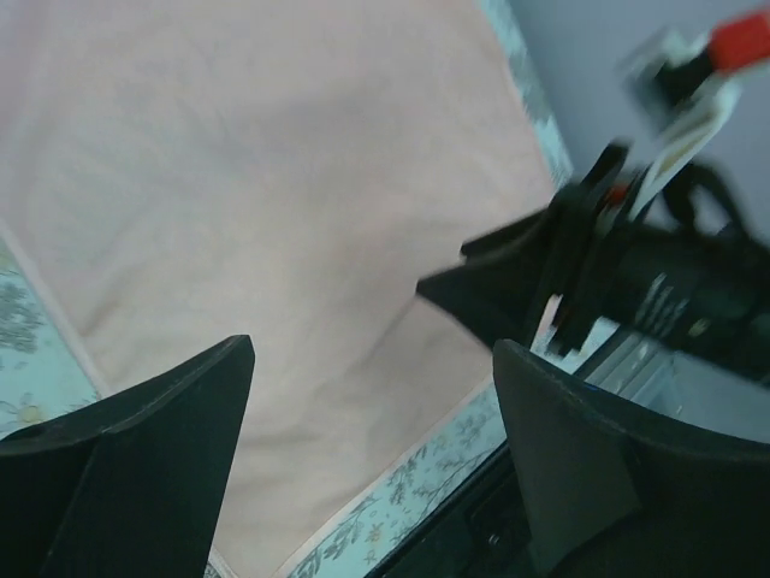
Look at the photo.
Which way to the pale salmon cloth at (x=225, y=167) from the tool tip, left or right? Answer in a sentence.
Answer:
For alignment with the pale salmon cloth, the direction of travel is left.
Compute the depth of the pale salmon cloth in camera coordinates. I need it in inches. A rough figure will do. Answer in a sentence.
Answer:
The scene depth at the pale salmon cloth is 13 inches.
